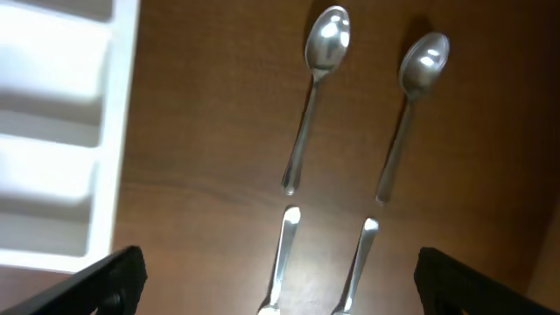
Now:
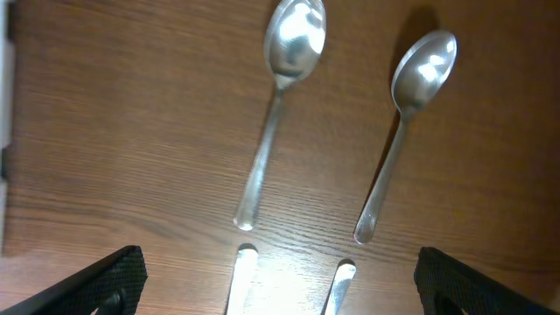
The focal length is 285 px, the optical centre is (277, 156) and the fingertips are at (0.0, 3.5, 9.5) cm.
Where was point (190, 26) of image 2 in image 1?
[248, 37]
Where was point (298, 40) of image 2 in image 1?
[331, 42]
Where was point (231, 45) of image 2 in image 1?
[279, 50]
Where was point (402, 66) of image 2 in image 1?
[407, 60]
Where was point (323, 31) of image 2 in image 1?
[348, 35]
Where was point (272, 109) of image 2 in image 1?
[310, 96]
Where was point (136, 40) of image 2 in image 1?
[210, 49]
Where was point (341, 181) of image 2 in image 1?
[364, 152]
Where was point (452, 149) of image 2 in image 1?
[450, 123]
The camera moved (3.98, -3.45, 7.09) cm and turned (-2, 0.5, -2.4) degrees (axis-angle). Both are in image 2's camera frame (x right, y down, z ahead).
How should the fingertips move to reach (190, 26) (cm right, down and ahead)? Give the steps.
Match in image 1: (248, 37)
Lens distortion: small
With the camera's turn undone = (248, 37) rotated by (2, -0.5, 2.4) degrees = (250, 24)
Parallax in x = 250 - 190 = 60 px
Pixels from centre = 250 - 277 = -27 px
Depth = (focal length · move right - pixels from centre · move ahead) / parallax = (285 · 3.98 - (-27) · 7.09) / 60 = (1134.3 - (-191.43)) / 60 = 1325.73 / 60 = 22.1 cm
Right of the camera = (x - centre x) · depth / focal length = (190 - 277) · 22.1 / 285 = -6.7 cm
Down from the camera = (y - centre y) · depth / focal length = (26 - 156) · 22.1 / 285 = -10.1 cm
Offset = (right, down, depth) - fingertips = (-6.7, -10.1, 22.1) - (0.0, 3.5, 9.5) = (-6.7, -13.6, 12.6) cm
If I closed now, would that point be between the fingertips? no
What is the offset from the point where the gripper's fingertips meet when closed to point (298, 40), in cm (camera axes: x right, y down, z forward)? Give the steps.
Match in image 1: (331, 42)
Lens distortion: small
With the camera's turn undone = (331, 42) rotated by (2, -0.5, 2.4) degrees = (334, 33)
Parallax in x = 334 - 298 = 36 px
Pixels from centre = 334 - 277 = 57 px
Depth = (focal length · move right - pixels from centre · move ahead) / parallax = (285 · 3.98 - 57 · 7.09) / 36 = (1134.3 - 404.13) / 36 = 730.17 / 36 = 20.3 cm
Right of the camera = (x - centre x) · depth / focal length = (298 - 277) · 20.3 / 285 = 1.5 cm
Down from the camera = (y - centre y) · depth / focal length = (40 - 156) · 20.3 / 285 = -8.3 cm
Offset = (right, down, depth) - fingertips = (1.5, -8.3, 20.3) - (0.0, 3.5, 9.5) = (1.5, -11.8, 10.8) cm
If I closed now, would that point be between the fingertips? no
